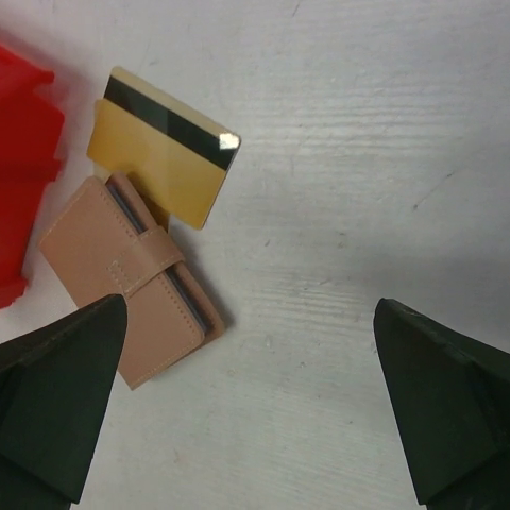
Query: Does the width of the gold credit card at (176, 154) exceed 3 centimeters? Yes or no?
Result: Yes
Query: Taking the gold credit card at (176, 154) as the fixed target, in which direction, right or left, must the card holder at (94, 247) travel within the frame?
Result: Right
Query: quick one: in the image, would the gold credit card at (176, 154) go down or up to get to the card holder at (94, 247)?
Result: Down
